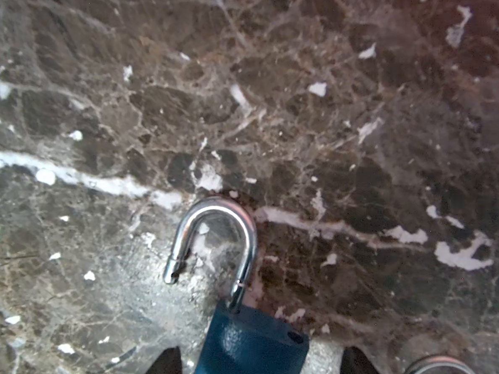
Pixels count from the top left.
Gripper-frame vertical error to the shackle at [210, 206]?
up 0.037 m
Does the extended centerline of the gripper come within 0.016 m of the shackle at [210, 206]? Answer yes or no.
no
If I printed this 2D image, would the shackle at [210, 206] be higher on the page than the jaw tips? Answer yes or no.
yes
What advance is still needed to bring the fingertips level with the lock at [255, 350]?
0.006 m
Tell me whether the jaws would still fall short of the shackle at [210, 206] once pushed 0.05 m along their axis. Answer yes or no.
no
